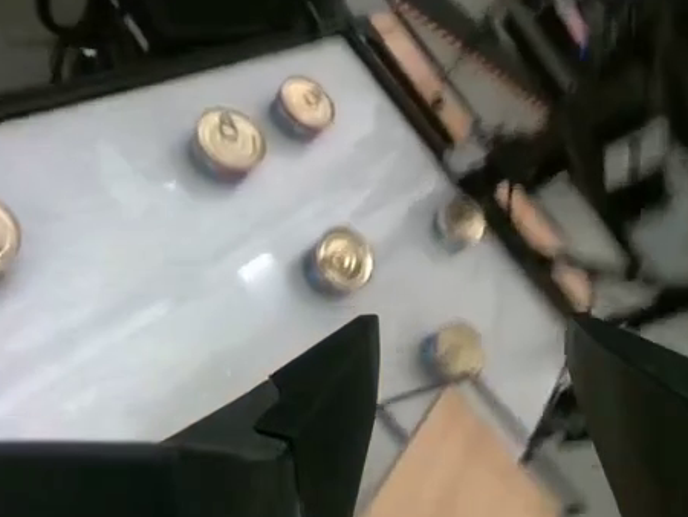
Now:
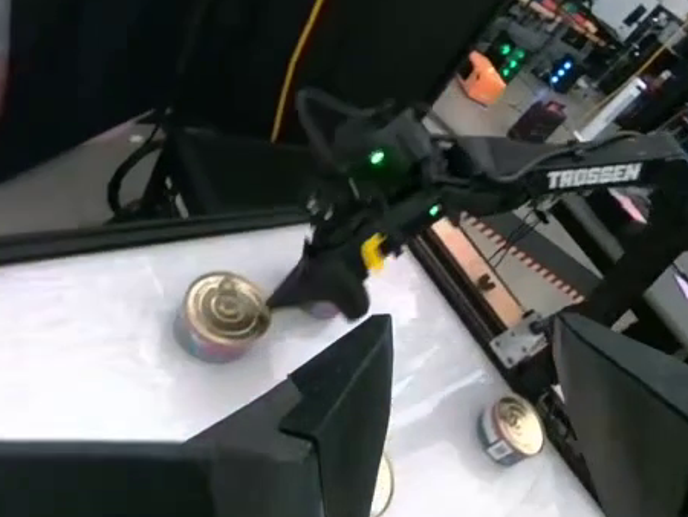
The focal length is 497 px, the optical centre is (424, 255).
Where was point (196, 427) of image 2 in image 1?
[223, 232]
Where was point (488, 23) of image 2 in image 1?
out of view
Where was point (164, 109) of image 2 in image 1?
out of view
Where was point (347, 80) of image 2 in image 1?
out of view
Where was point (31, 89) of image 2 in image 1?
out of view
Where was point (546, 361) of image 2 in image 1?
[489, 171]
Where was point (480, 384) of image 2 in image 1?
[436, 191]
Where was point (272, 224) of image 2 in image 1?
[246, 57]
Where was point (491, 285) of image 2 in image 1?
[445, 104]
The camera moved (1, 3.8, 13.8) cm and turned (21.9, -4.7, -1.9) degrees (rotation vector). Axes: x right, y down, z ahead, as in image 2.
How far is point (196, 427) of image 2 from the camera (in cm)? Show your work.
Same point in image 1: (223, 232)
Lens distortion: small
Without the rotation = (223, 232) rotated by (-21.9, 4.7, 1.9) degrees = (258, 420)
Parallax in x = 258 - 196 = 62 px
Pixels from centre = 258 - 424 = -166 px
Depth = (focal length * move right - pixels from centre * move ahead) / parallax = (497 * 1 - (-166) * 13.8) / 62 = (497 - (-2290.8)) / 62 = 2787.8 / 62 = 45.0 cm
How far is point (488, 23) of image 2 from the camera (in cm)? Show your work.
Same point in image 1: out of view, so can't triangulate
Estimated depth ≈ 167.6 cm
